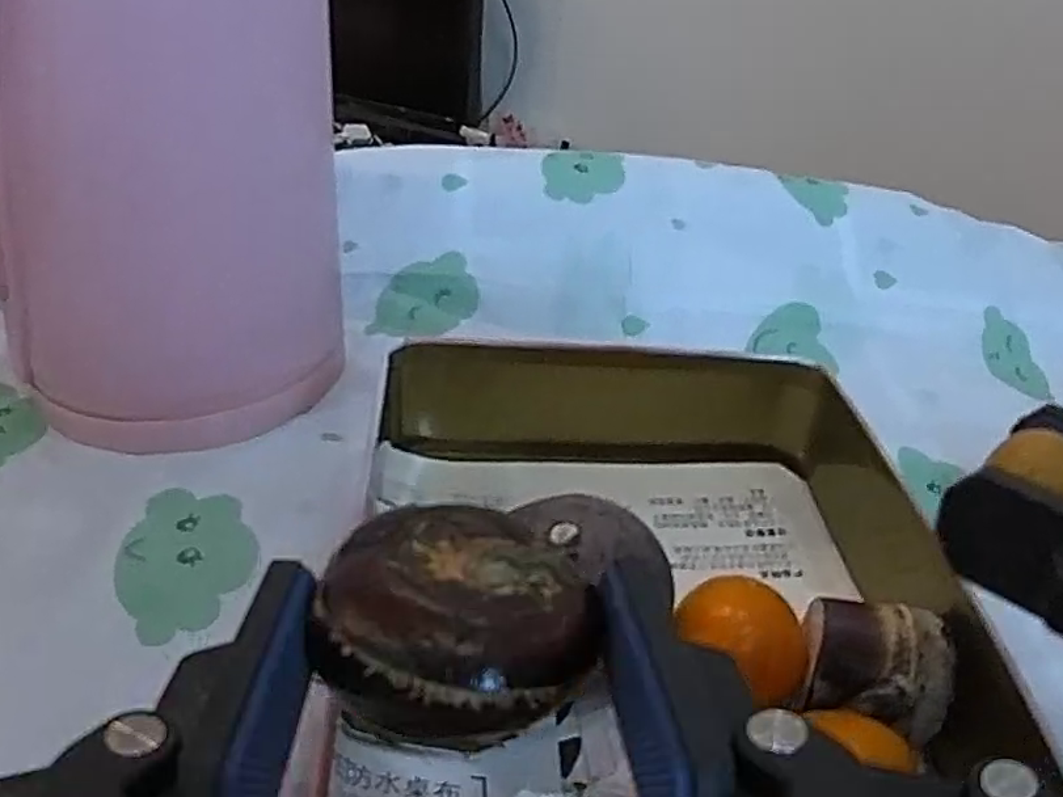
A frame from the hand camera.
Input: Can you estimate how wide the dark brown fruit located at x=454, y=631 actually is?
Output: About 39 mm
